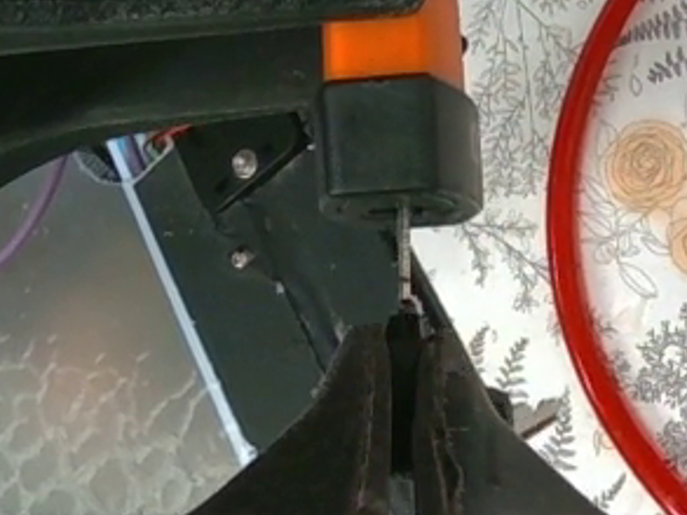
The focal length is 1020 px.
the spot at <531, 197> depth from viewpoint ... 451mm
distance from camera to the spot at <631, 216> ... 424mm
farther of the spot at <69, 158> and the spot at <650, 186> ... the spot at <69, 158>
measured depth of the spot at <366, 488> ... 88mm
the spot at <531, 223> distance from lens ... 449mm
depth to the spot at <120, 511> ... 565mm
3D dist the spot at <631, 216> to the spot at <69, 158> ... 344mm
